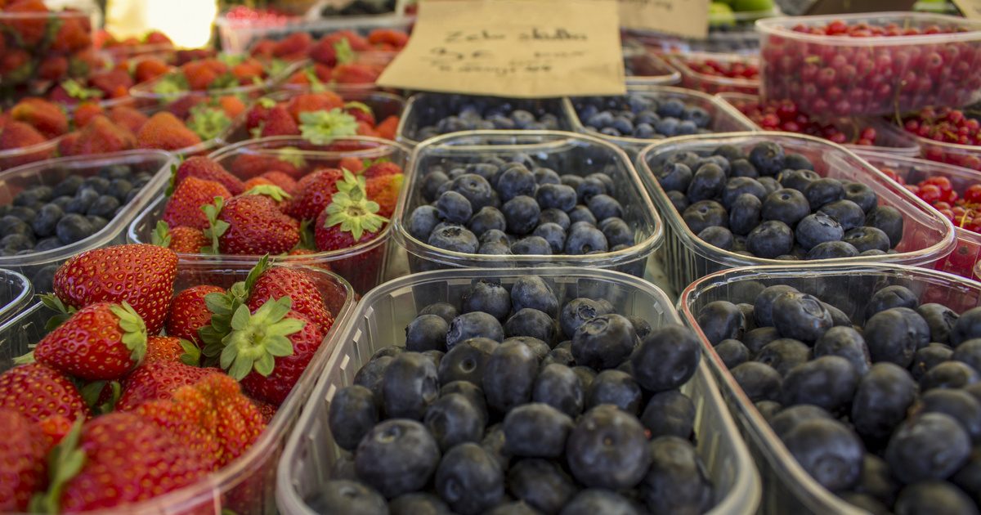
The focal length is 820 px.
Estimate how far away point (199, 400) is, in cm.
19.6
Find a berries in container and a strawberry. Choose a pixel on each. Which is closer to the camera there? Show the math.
Berries in container: at (781, 206), depth ≈ 27.0 cm
Strawberry: at (209, 418), depth ≈ 19.5 cm
Compare the depths: 19.5 < 27.0
Answer: strawberry
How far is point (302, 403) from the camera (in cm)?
20.1
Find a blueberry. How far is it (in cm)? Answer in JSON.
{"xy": [396, 457], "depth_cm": 17.7}
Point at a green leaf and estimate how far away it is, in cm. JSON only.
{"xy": [327, 126], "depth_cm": 38.0}
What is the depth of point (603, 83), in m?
0.405
